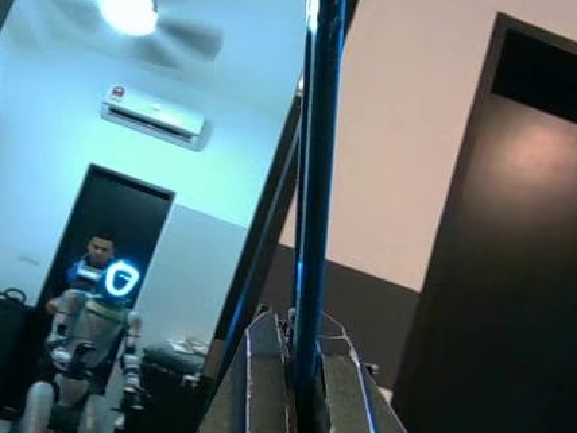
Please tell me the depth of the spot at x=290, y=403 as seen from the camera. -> The spot at x=290, y=403 sits 7.5 cm from the camera.
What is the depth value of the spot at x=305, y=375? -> From where the picture was taken, the spot at x=305, y=375 is about 7.7 cm away.
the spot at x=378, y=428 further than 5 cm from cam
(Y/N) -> Y
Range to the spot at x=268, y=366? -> Measured from the camera, the spot at x=268, y=366 is 8.0 cm away.
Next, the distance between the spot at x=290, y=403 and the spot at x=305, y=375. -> Taking depth into account, the spot at x=290, y=403 and the spot at x=305, y=375 are 0.5 cm apart.
